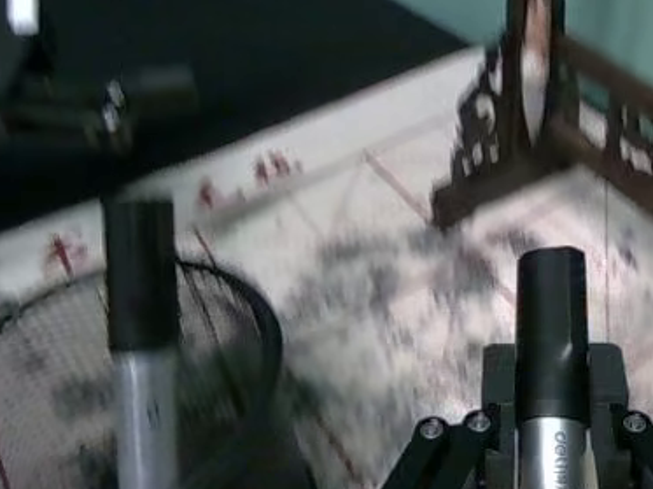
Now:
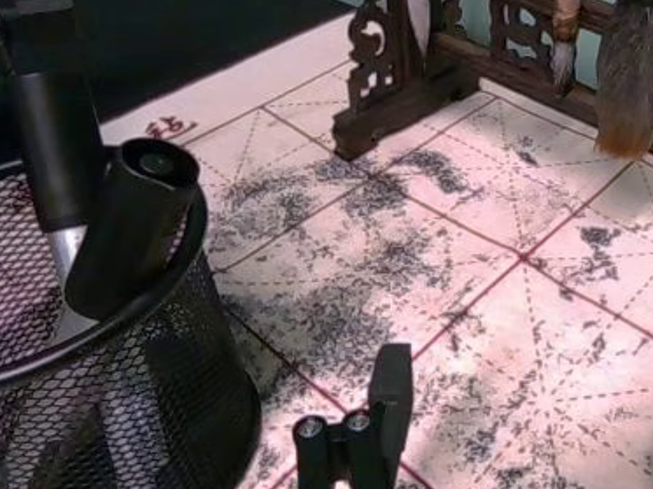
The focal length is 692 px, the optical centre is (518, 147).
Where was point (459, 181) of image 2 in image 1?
hidden
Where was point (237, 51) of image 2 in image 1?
[350, 85]
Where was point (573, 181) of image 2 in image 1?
out of view
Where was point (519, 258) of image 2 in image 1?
hidden
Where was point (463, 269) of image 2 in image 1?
hidden
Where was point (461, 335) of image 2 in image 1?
hidden
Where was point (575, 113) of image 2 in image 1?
out of view
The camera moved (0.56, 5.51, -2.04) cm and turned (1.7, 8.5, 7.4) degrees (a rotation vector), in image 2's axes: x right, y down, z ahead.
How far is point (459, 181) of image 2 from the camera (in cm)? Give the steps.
Match in image 1: hidden, so can't triangulate
Depth by eye ≈ 35.3 cm
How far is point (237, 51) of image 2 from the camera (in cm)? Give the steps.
Match in image 1: (350, 85)
Lens distortion: small
With the camera's turn undone = (350, 85) rotated by (-1.7, -8.5, -7.4) degrees = (231, 133)
Disparity in y = 133 - 51 = 82 px
Pixels from centre = 133 - 147 = -14 px
Depth = (focal length × move down - pixels from centre × move ahead) / disparity = (692 × 5.51 - (-14) × (-2.04)) / 82 = (3812.92 - 28.56) / 82 = 3784.36 / 82 = 46.2 cm
